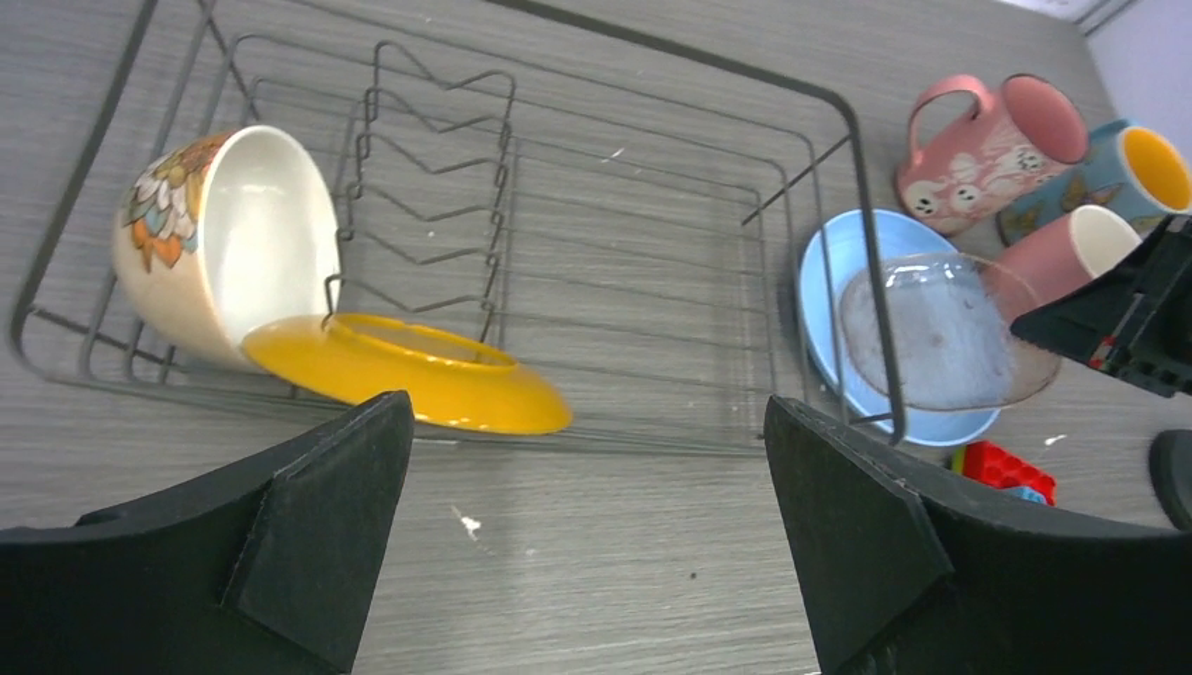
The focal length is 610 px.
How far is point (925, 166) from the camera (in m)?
0.526
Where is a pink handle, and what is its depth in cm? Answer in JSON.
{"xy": [957, 83], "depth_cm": 46.9}
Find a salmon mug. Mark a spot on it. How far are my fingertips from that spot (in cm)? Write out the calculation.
Where the fingertips would meet: pixel (582, 413), depth: about 14.9 cm
Salmon mug: pixel (1007, 146), depth: about 46.2 cm
Ahead = object depth - fingertip depth = 46.2 - 14.9 = 31.3 cm
Right of the fingertips: about 32.0 cm
Down from the fingertips: about -16.6 cm
Straight-line distance = sqrt(ahead^2 + right^2 + down^2) = sqrt(31.3^2 + 32.0^2 + (-16.6)^2) = 47.7 cm
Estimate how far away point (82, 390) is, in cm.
31.3
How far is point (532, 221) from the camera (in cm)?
43.0
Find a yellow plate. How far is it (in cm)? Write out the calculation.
Position in the image: (357, 357)
Opposite edges: (254, 331), (570, 410)
Size in pixels = sqrt((570 - 254)^2 + (410 - 331)^2) = 326 px
True size: about 13.9 cm
Depth = focal length * true size / size in pixels = 610 * 13.9 / 326 = 26.0 cm
